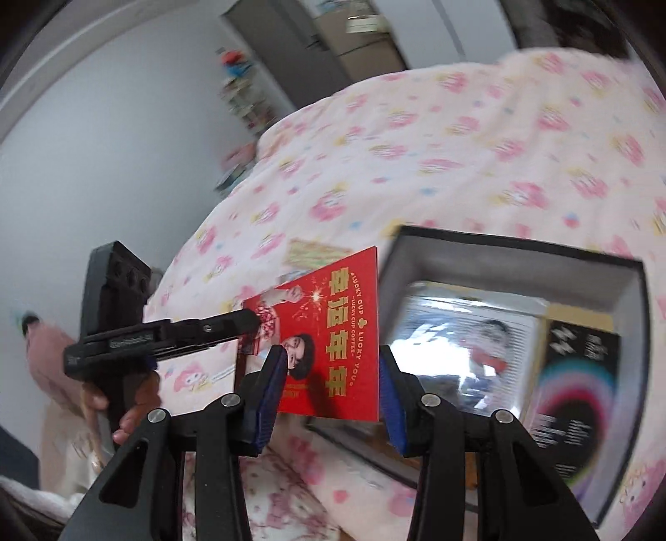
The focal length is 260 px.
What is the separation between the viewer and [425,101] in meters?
0.552

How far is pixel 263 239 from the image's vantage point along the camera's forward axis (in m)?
0.591

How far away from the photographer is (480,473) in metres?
0.053

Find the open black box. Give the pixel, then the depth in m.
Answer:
[500, 246], 0.215 m

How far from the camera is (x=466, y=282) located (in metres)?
0.285

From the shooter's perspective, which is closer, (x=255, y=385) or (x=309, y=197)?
(x=255, y=385)

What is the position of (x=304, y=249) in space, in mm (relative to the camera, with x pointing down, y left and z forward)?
(-60, 42, 429)

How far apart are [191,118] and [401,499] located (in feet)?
8.647

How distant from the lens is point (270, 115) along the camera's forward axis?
6.877ft

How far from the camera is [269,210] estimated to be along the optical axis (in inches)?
26.69

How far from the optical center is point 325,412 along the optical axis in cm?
11.7

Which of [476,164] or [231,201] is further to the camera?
[231,201]

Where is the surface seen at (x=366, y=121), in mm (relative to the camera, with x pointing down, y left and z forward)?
(-489, -110, 655)

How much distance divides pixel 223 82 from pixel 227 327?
2747 millimetres

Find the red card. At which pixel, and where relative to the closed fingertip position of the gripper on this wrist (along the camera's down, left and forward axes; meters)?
(333, 316), offset (-0.020, -0.001, 0.004)

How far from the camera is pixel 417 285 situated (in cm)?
30.7

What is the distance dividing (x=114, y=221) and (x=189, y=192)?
0.717 meters

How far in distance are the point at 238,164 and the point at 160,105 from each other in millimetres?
995

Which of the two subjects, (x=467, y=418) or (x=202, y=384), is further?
(x=202, y=384)
